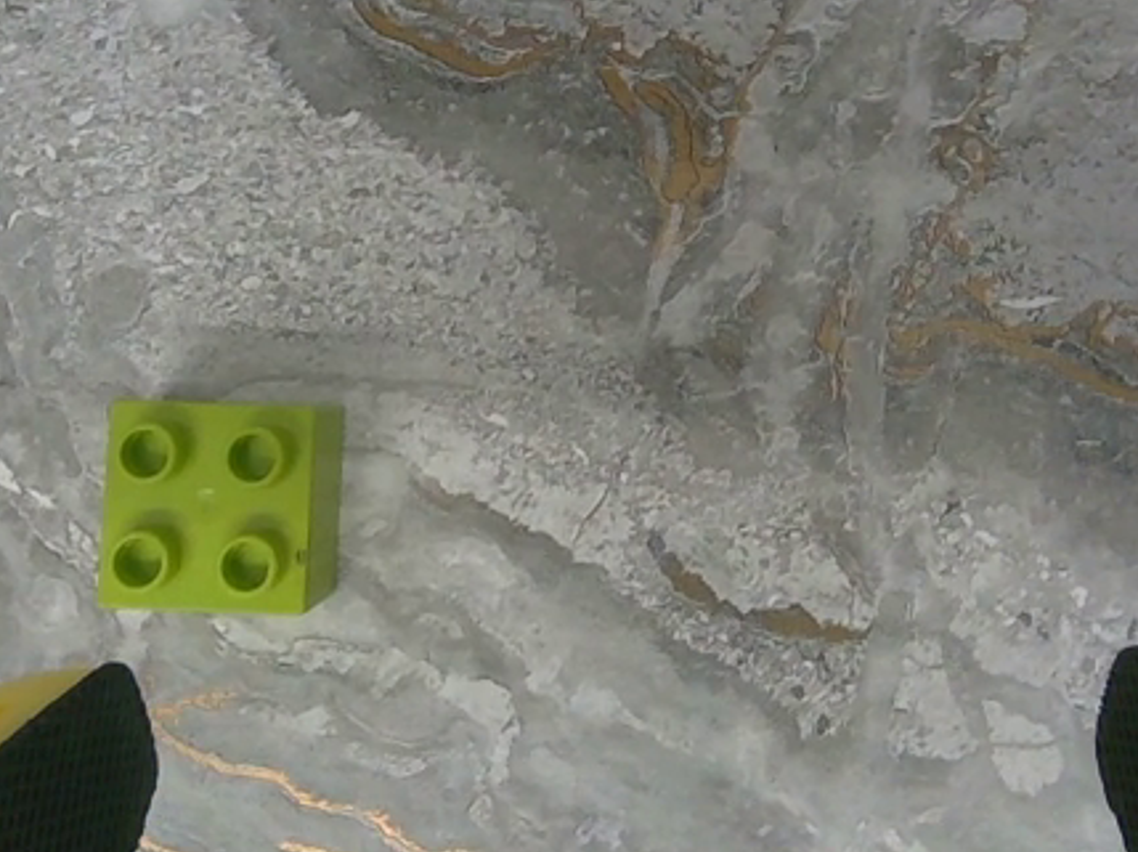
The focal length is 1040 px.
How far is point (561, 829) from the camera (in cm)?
17.2
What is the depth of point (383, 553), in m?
0.175
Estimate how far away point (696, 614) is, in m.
0.175
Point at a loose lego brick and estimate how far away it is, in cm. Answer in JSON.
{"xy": [224, 505], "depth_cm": 15.6}
